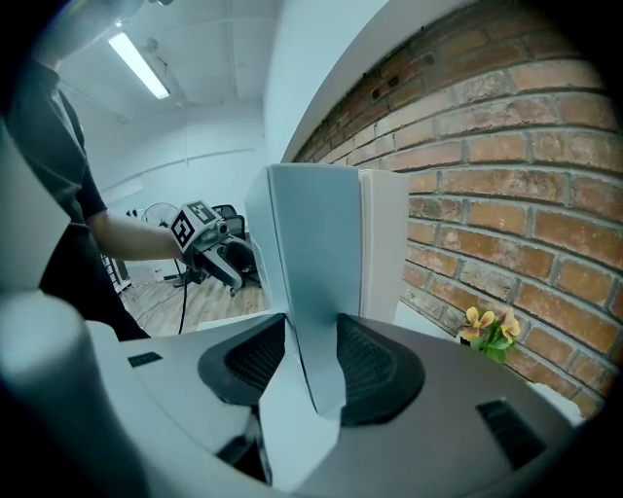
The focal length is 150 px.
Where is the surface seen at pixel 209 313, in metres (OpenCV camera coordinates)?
(-1.293, 0.878, 1.548)

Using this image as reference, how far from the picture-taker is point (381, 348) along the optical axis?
6.0 centimetres

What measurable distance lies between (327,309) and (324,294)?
0.014 metres

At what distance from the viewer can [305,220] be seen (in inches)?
3.60

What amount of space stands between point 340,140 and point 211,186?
8.390 feet

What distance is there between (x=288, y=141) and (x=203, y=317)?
2.073 m

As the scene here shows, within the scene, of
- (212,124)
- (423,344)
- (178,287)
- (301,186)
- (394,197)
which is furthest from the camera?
(178,287)

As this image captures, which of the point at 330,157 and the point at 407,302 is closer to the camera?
the point at 407,302

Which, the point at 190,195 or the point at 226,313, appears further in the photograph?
the point at 190,195

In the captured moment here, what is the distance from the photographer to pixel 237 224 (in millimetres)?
1643

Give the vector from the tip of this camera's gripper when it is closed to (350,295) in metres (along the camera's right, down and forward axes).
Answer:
(0.038, -0.013, 0.004)

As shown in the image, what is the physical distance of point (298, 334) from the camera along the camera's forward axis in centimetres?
10.1

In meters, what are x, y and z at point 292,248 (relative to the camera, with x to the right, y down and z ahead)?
(-0.012, 0.002, 0.092)

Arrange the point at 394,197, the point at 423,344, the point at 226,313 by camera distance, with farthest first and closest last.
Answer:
the point at 226,313
the point at 394,197
the point at 423,344

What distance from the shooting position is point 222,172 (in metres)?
2.180

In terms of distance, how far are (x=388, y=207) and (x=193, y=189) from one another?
309.1cm

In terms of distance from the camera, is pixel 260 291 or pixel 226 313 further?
pixel 260 291

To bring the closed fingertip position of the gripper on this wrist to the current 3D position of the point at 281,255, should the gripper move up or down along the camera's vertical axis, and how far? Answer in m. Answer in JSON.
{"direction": "up", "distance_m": 0.046}

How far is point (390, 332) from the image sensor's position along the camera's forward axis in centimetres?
7.1

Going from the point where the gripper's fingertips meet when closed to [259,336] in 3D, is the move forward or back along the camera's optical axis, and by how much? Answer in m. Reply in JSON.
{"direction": "back", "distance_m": 0.033}

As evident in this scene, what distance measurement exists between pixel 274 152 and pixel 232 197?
142.9cm

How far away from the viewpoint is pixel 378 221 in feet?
0.360

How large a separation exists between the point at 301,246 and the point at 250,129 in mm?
3040

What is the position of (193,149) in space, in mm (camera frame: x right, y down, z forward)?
(-2092, -1684, 1904)

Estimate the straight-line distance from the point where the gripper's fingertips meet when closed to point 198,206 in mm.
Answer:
280

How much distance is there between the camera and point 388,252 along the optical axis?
0.391 feet

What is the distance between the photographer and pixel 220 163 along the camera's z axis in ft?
6.984
